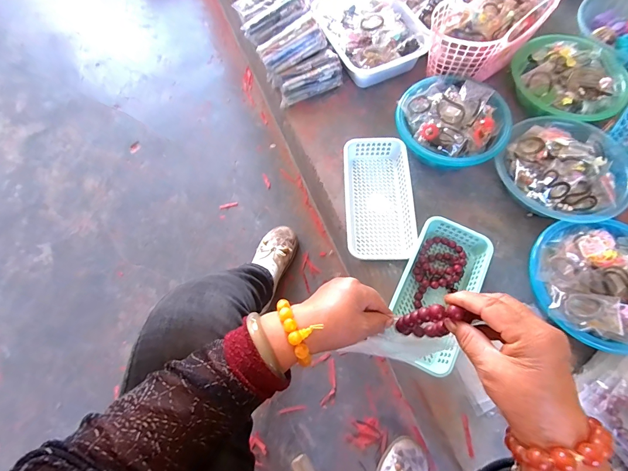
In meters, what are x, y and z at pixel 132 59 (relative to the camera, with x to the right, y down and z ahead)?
(-0.605, -0.588, 1.114)

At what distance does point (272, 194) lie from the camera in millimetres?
924

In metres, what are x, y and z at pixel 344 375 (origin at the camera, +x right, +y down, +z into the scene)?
(0.068, 0.315, 0.753)

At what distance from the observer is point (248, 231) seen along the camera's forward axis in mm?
886

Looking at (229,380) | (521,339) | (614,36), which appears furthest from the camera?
(614,36)

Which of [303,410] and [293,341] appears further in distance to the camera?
[303,410]

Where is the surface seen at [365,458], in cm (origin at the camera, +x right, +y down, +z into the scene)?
(10.8, 46.3, 69.4)

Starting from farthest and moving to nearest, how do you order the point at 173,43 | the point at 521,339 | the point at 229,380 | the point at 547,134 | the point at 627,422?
the point at 173,43, the point at 547,134, the point at 627,422, the point at 229,380, the point at 521,339

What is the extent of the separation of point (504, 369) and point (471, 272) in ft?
1.350

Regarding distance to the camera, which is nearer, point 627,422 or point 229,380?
point 229,380

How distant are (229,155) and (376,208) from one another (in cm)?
50.1

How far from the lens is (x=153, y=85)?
3.566 ft

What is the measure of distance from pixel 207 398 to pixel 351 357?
0.527 meters

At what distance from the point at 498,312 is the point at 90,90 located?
127.1 cm

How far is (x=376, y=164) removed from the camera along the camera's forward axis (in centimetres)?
72.9

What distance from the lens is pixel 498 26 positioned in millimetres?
687

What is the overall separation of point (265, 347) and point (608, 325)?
537 mm

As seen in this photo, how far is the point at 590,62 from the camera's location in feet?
2.405

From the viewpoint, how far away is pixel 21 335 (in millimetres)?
809

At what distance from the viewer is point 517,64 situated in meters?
0.756

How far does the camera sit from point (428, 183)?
0.707 meters

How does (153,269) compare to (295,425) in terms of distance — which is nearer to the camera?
(295,425)

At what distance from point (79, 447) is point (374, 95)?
82.0 cm
